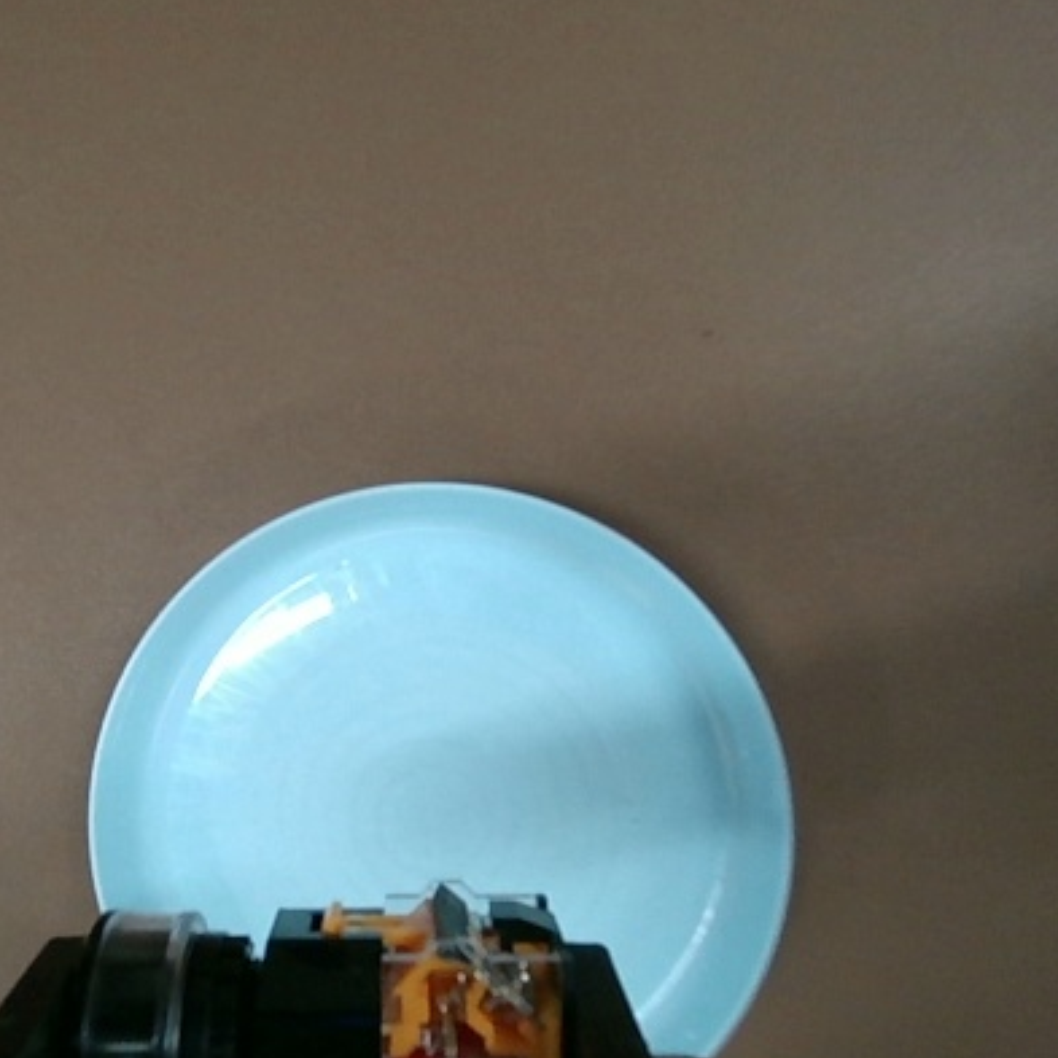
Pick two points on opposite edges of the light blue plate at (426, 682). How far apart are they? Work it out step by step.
Real size ≈ 17.7 cm
Opposite edges: (136, 653), (789, 825)
Size in pixels = √((789 − 136)² + (825 − 653)²) = 675 px
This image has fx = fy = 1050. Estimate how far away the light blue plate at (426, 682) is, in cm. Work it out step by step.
Distance from the camera = focal length × real size / size in pixels = 1050 × 17.7 / 675 = 27.5 cm
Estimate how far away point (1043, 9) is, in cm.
26.8
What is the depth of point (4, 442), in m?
0.299
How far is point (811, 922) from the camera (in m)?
0.288
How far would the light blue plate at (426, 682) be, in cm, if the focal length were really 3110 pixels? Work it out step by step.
Distance from the camera = focal length × real size / size in pixels = 3110 × 17.7 / 675 = 81.6 cm
